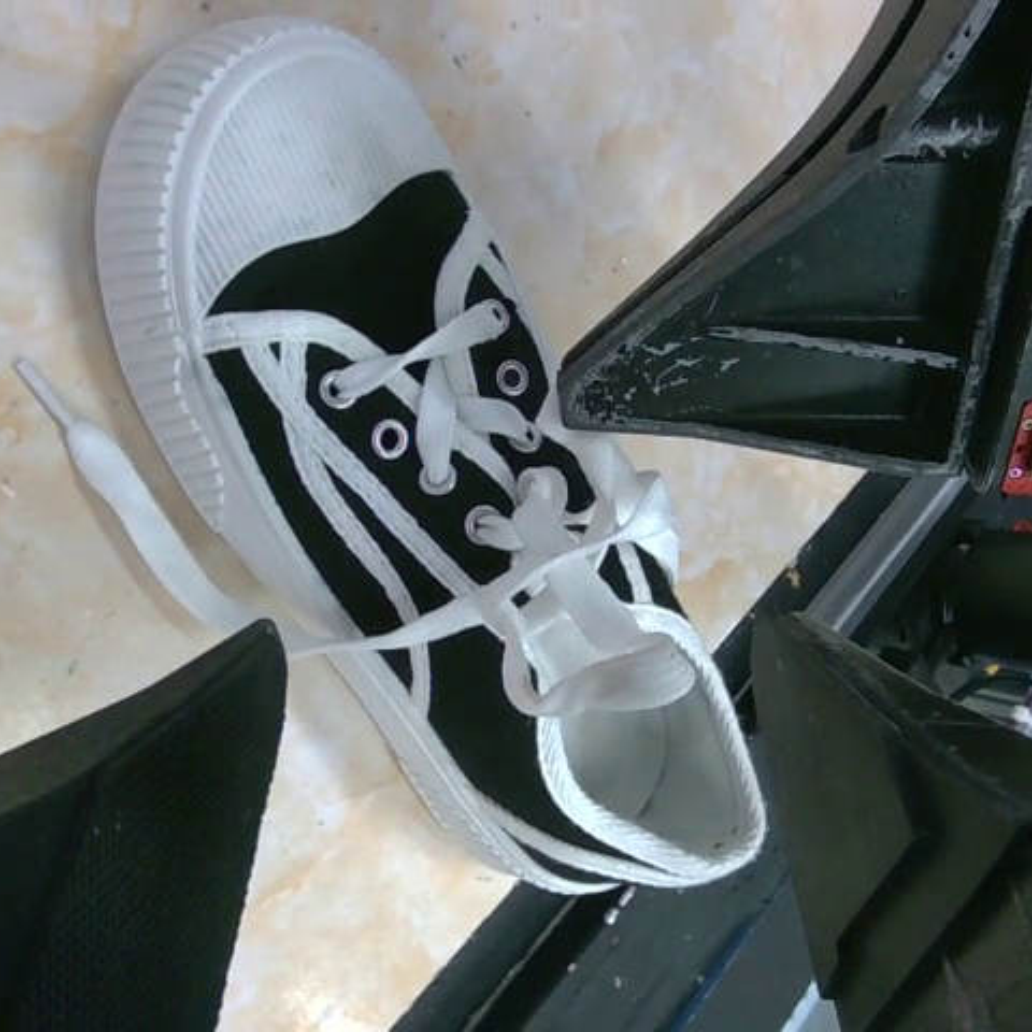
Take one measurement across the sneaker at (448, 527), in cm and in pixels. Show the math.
Actual size ≈ 22.7 cm
Opposite edges: (158, 67), (674, 885)
Apparent size = √((674 - 158)² + (885 - 67)²) = 967 px
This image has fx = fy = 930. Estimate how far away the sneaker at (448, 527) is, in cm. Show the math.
Depth = focal length × actual size / apparent size = 930 × 22.7 / 967 = 21.8 cm
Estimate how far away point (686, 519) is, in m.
0.341
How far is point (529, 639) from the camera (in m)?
0.212
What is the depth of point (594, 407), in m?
0.196
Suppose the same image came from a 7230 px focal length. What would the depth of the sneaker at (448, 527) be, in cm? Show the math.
Depth = focal length × actual size / apparent size = 7230 × 22.7 / 967 = 169.7 cm
